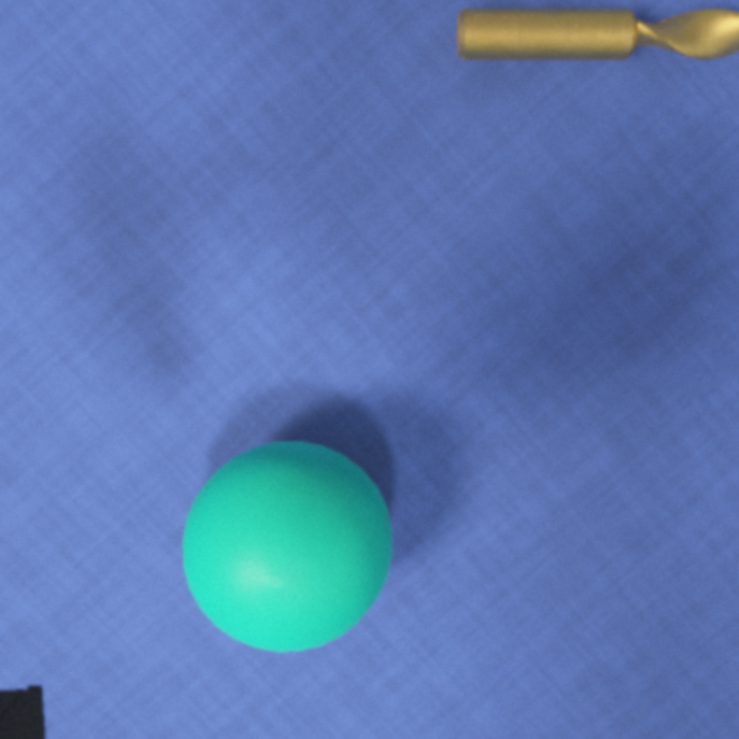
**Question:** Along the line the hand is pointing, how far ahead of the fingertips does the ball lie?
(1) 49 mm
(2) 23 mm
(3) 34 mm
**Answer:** 1

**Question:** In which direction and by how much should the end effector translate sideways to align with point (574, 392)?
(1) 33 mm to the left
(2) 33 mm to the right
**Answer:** 2

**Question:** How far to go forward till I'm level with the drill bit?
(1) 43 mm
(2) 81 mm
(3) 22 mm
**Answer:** 2

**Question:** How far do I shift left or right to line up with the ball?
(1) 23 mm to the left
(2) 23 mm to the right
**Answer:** 1

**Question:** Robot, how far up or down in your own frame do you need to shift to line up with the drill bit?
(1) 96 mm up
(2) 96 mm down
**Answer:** 1

